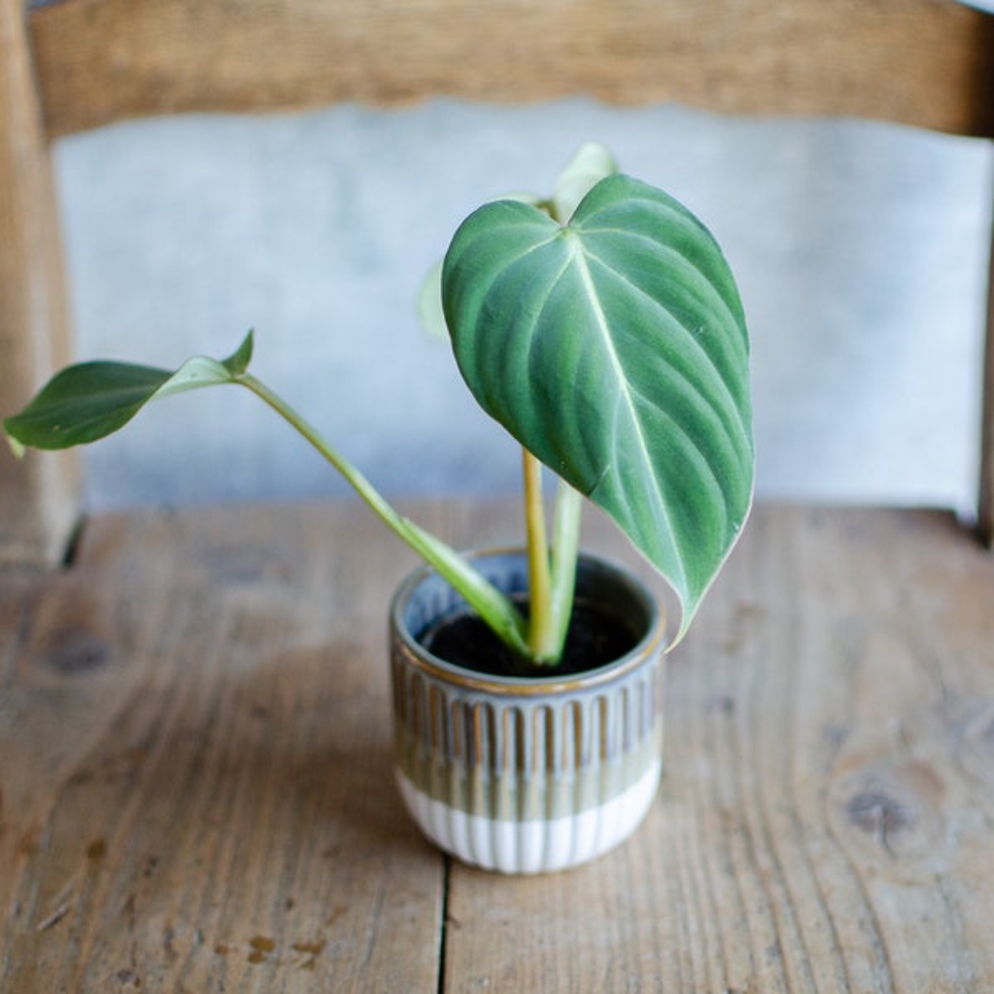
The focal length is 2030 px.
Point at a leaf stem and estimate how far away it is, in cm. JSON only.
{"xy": [408, 529], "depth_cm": 61.1}
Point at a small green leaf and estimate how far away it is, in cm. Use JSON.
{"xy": [615, 365], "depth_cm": 52.3}
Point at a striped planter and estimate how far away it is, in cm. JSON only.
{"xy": [527, 731], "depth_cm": 60.9}
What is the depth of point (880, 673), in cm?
75.7
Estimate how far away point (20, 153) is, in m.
0.787
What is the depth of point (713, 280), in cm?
53.7
